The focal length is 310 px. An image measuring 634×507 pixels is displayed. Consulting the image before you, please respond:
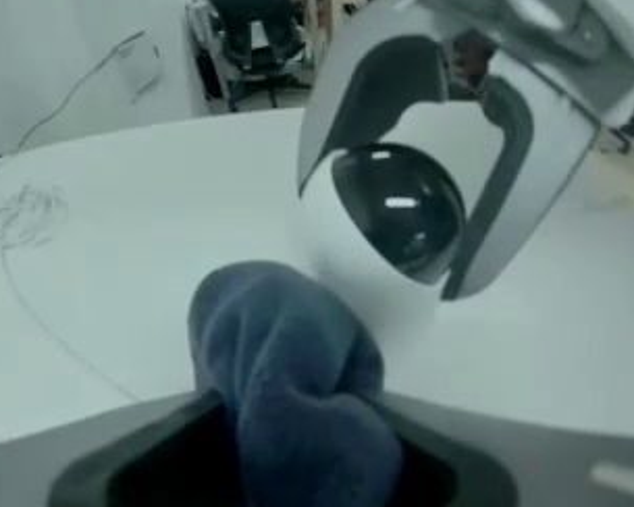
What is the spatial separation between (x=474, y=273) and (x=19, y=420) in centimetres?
28.3

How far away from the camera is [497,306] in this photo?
0.655 feet

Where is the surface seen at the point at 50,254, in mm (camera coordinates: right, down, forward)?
(-256, 4, 239)

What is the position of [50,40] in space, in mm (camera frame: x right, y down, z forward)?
(-735, -613, 579)

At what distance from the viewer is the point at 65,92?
2.197 ft

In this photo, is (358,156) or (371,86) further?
(371,86)

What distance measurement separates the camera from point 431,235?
0.356 feet

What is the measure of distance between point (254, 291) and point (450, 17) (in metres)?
0.134

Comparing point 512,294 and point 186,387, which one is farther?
point 512,294

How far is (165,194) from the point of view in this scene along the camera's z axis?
286 mm

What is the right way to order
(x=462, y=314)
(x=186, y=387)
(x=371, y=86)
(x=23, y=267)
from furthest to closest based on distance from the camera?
(x=23, y=267), (x=462, y=314), (x=186, y=387), (x=371, y=86)

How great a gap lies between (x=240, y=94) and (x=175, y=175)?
1902 millimetres

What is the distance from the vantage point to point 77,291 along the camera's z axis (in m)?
0.211

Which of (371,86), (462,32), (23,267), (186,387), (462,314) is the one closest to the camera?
(462,32)

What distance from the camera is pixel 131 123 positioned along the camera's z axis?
0.932 metres

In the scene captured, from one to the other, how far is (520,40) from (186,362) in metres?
0.233

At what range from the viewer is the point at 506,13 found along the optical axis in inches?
3.59

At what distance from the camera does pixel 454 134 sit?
1.064 ft

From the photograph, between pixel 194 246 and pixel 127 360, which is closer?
pixel 127 360

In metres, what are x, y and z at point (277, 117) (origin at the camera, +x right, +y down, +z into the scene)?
(-0.046, -0.170, 0.368)

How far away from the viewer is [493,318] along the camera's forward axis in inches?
7.65

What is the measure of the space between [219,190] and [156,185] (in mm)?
76

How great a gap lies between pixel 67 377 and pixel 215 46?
75.99 inches
